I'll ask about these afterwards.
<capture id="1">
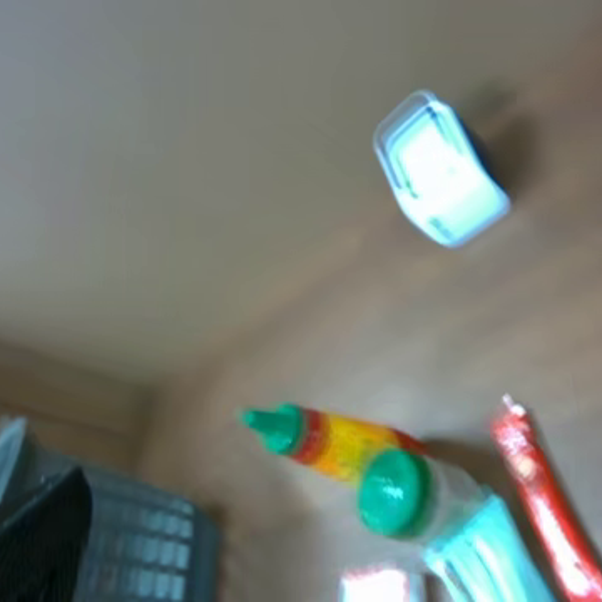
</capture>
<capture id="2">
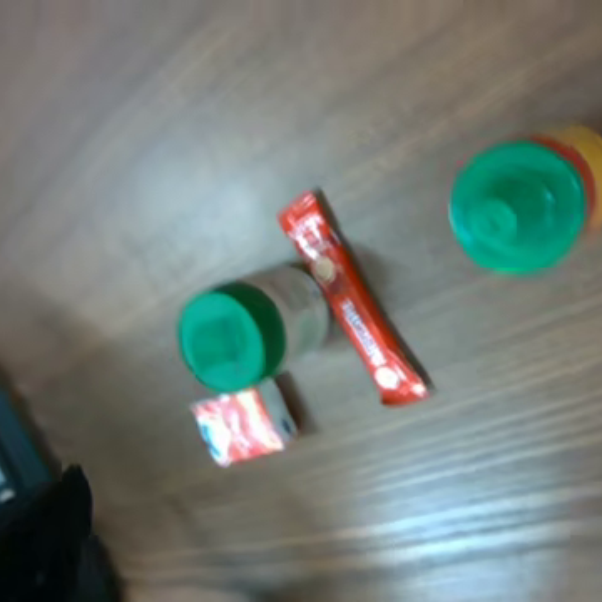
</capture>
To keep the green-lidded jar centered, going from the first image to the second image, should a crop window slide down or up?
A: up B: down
A
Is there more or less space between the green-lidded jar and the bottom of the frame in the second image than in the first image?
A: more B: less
A
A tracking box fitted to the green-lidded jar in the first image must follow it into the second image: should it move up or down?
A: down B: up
B
